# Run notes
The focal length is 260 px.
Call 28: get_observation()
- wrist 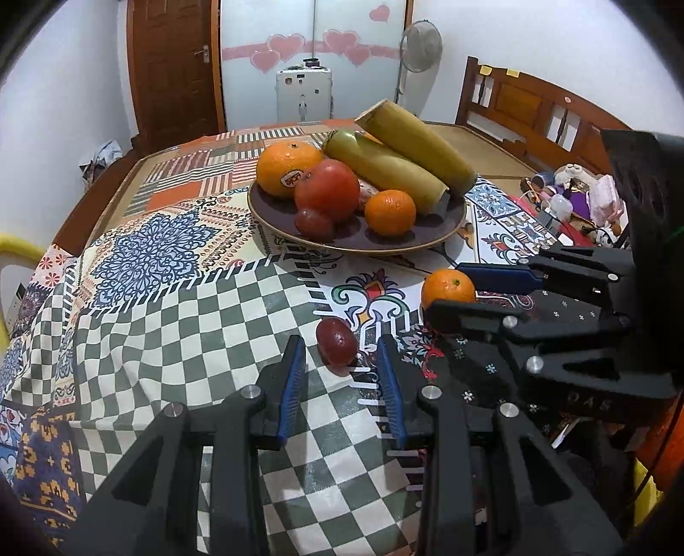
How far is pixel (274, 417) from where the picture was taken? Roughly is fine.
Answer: 7 centimeters.
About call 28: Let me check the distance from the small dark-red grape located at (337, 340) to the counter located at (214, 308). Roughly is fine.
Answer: 9 centimeters.
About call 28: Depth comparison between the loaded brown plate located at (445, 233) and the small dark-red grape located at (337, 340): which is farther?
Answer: The loaded brown plate.
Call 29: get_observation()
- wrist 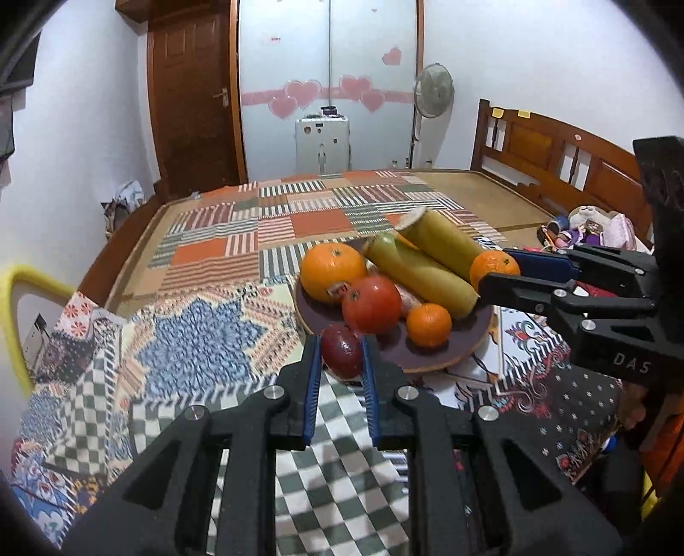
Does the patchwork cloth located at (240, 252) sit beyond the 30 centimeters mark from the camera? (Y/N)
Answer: Y.
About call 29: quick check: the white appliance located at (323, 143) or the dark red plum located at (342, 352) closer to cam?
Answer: The dark red plum.
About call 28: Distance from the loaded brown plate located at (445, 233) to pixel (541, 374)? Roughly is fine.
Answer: 13 centimeters.
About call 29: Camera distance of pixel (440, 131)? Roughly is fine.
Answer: 177 centimeters.
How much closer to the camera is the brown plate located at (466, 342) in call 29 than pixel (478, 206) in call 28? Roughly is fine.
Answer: 7 centimeters.
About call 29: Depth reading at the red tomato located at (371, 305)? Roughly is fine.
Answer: 19 centimeters.
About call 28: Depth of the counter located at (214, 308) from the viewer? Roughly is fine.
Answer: 16 centimeters.
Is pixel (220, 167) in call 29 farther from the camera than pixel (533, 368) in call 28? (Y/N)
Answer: Y.
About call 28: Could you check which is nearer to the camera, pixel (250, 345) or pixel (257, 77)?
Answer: Pixel (250, 345).
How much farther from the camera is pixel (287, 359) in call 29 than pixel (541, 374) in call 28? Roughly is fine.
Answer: 15 centimeters.
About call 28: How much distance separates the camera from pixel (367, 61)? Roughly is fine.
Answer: 159 centimeters.
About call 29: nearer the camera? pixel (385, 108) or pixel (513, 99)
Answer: Pixel (513, 99).
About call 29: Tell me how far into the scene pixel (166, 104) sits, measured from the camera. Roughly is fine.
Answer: 168 centimeters.
